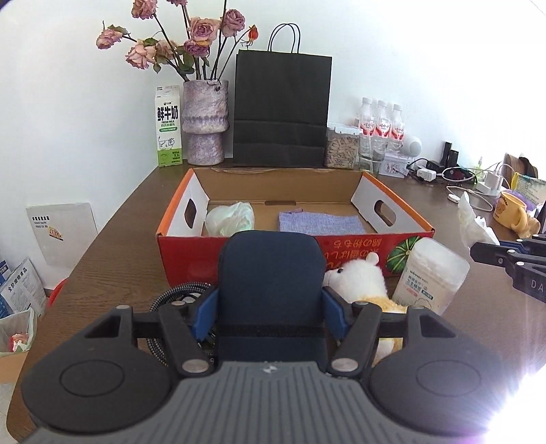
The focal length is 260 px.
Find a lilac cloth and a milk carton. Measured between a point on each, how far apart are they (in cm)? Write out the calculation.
Lilac cloth: at (319, 224), depth ≈ 40.6 cm
Milk carton: at (168, 126), depth ≈ 62.9 cm
Gap in the image plane ≈ 45.6 cm
Depth gap = 62.9 − 40.6 = 22.3 cm
Total distance = √(gap in the image plane² + depth gap²) = √(45.6² + 22.3²) = 50.8 cm
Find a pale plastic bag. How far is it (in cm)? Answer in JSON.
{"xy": [230, 219], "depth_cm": 31.8}
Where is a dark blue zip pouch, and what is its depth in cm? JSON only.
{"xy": [270, 283], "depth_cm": 13.6}
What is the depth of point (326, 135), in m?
0.672
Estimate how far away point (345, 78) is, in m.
0.686
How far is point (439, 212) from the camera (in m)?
0.512
